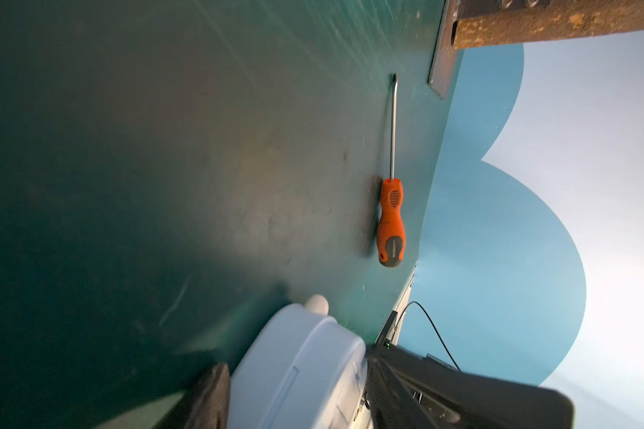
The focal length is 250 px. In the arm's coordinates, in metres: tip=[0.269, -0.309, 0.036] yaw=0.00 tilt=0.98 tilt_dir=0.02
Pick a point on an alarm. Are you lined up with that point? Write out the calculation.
Alarm: pixel (295, 376)
Going straight down, the gripper lands at: (300, 364)
Offset right in the image ≈ -0.005 m
Offset up in the image ≈ 0.000 m
Image right, in the arm's axes = (cos(yaw), sin(yaw)) = (cos(0.00), sin(0.00)) = (1.000, 0.000)
Image up, in the arm's axes = (-sin(yaw), cos(yaw)) = (0.000, 1.000)
Move = offset right × image right + offset up × image up = -0.005 × (1.000, 0.000) + 0.000 × (0.000, 1.000) = (-0.005, 0.000) m
Goal = tip + move = (0.269, -0.309) + (-0.005, 0.000) = (0.264, -0.309) m
Distance to move = √((-0.005)² + 0.000²) = 0.005 m
Lined up (within 0.02 m)? 0.005 < 0.02, so yes
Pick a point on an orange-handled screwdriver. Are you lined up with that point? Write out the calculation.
Orange-handled screwdriver: pixel (390, 220)
Going straight down, the gripper lands at: (300, 364)
Offset right in the image ≈ 0.153 m
Offset up in the image ≈ -0.008 m (measured in the arm's xy plane; from this camera angle, the point appears above the landing spot)
Image right, in the arm's axes = (cos(yaw), sin(yaw)) = (cos(0.00), sin(0.00)) = (1.000, 0.000)
Image up, in the arm's axes = (-sin(yaw), cos(yaw)) = (0.000, 1.000)
Move = offset right × image right + offset up × image up = 0.153 × (1.000, 0.000) + (-0.008) × (0.000, 1.000) = (0.153, -0.008) m
Goal = tip + move = (0.269, -0.309) + (0.153, -0.008) = (0.422, -0.317) m
Distance to move = √(0.153² + (-0.008)²) = 0.153 m
Lined up (within 0.02 m)? 0.153 ≥ 0.02, so no
